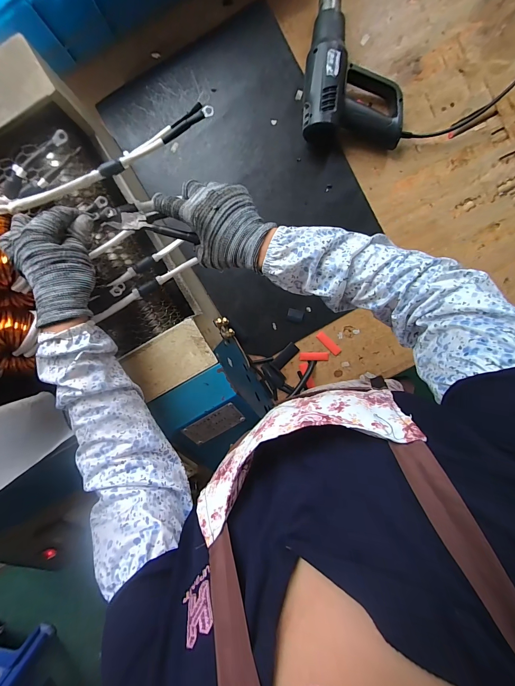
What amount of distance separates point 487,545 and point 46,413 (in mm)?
445

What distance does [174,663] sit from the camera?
19.9 cm

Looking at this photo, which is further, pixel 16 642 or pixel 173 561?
pixel 16 642

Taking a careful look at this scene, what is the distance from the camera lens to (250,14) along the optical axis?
54.6 centimetres

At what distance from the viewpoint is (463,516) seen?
0.17 meters

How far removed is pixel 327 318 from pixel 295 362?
0.374ft

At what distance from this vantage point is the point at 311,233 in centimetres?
32.0

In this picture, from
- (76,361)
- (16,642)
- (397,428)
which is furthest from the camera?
(16,642)

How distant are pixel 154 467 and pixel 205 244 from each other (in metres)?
0.25

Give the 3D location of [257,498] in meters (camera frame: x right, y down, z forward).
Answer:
(0.000, 0.128, 0.245)

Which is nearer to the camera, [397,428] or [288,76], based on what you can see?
[397,428]

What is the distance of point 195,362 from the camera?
39.8 centimetres

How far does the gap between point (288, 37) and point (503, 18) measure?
387mm

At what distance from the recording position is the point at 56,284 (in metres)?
0.30

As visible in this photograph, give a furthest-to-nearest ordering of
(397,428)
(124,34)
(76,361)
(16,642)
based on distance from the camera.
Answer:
1. (16,642)
2. (124,34)
3. (76,361)
4. (397,428)

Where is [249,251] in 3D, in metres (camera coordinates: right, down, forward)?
(-0.009, -0.102, 0.332)

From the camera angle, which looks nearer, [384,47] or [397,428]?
[397,428]

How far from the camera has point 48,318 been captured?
0.30 metres

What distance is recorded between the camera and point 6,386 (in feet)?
1.67

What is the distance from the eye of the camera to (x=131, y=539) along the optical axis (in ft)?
0.88

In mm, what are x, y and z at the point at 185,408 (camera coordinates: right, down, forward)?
(-100, 91, 413)

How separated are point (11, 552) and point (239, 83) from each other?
0.90m
